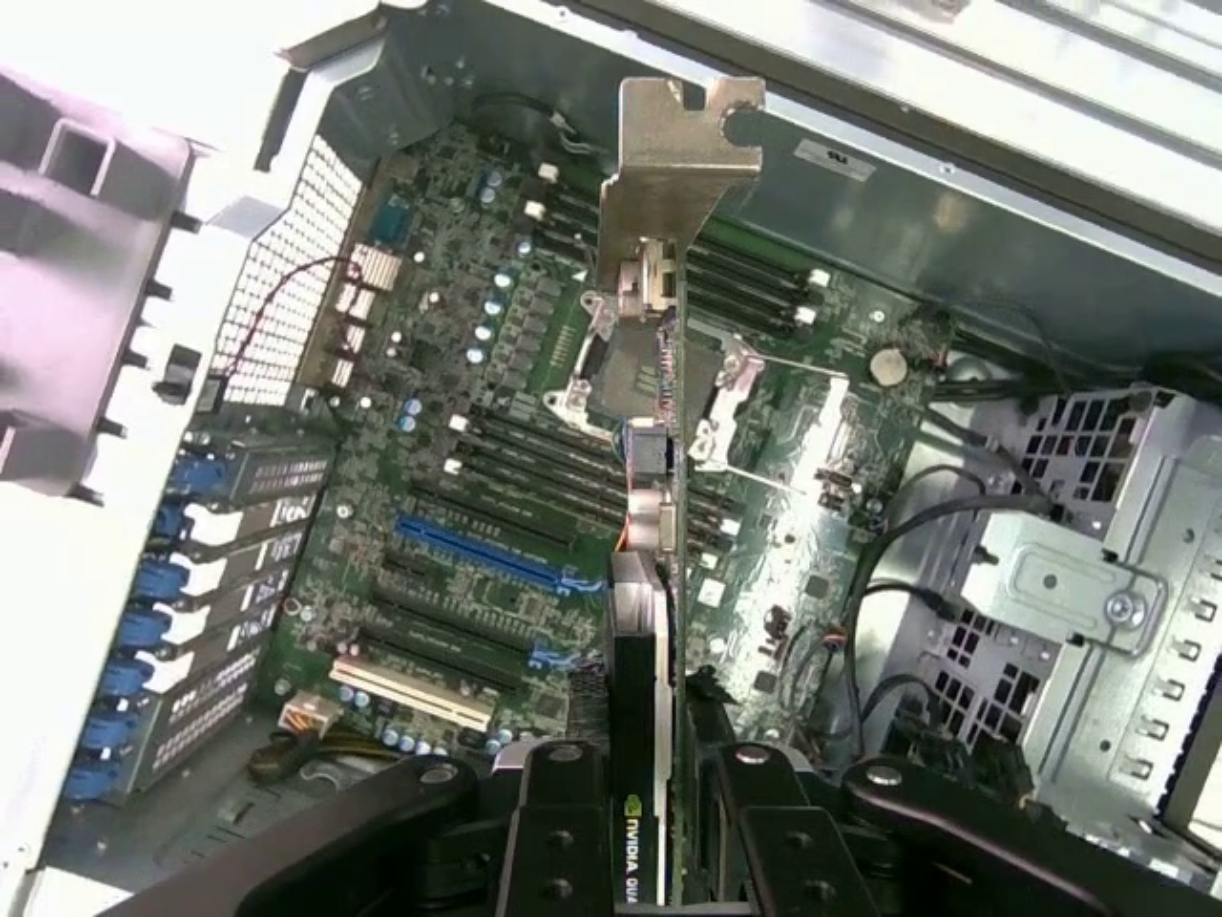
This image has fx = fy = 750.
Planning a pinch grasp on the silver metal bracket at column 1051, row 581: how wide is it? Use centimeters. 4.8 cm
